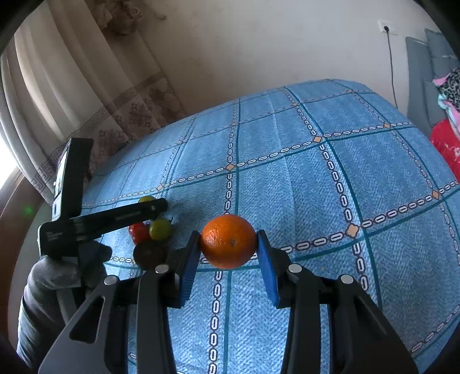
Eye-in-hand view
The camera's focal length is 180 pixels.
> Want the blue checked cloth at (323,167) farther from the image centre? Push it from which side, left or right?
left
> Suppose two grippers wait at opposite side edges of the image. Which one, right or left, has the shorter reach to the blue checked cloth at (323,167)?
right
